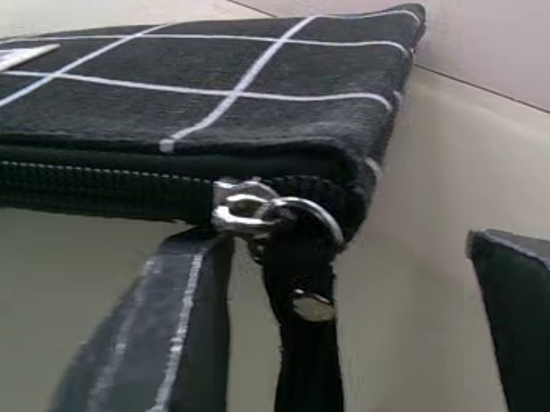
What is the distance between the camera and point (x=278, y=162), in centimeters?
About 8.9 centimeters from the camera.

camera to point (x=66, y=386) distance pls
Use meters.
Close to 0.064 meters.

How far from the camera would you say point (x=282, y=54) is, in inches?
Looks like 5.5 inches.

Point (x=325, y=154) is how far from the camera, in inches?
Its depth is about 3.5 inches.

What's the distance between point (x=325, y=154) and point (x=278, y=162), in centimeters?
Looks like 0.7 centimeters.

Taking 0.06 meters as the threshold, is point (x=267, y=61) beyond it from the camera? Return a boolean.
true

